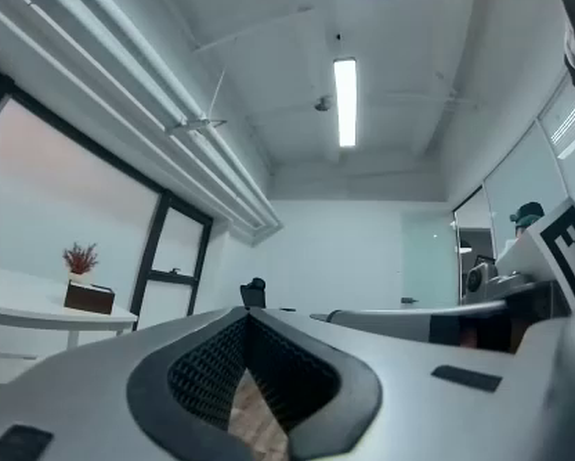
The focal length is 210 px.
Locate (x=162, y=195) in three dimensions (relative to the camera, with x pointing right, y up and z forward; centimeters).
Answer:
(-130.6, 34.7, 191.6)

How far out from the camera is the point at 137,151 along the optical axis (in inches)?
50.33

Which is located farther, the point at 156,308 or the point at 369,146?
the point at 369,146

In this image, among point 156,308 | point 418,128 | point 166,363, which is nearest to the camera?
point 166,363

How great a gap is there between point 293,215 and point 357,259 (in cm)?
127.9

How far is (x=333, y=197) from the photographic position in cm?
364.0

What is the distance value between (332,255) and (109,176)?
10.188 feet

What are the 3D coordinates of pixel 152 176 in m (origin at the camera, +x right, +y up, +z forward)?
(-1.279, 0.503, 1.683)

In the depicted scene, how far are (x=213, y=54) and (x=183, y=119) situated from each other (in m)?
1.300

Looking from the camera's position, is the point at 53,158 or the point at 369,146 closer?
the point at 53,158

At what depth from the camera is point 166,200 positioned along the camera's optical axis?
193.6 cm

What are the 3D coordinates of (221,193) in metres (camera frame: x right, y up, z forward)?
(-0.811, 0.461, 2.476)

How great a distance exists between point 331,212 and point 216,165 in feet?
7.368

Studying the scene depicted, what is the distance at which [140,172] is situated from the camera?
1.609 meters

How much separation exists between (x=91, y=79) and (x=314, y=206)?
341.1cm

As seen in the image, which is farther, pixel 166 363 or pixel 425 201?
pixel 425 201

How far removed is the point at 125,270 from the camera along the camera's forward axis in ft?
5.159

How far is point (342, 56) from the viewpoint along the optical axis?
190.3 centimetres

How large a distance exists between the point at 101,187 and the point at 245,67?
6.893 feet

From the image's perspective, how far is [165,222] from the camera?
2.043 meters

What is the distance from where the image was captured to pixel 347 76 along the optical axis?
1642 millimetres

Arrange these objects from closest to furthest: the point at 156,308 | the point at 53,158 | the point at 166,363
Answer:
the point at 166,363 → the point at 53,158 → the point at 156,308

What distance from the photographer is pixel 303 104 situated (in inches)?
103.61
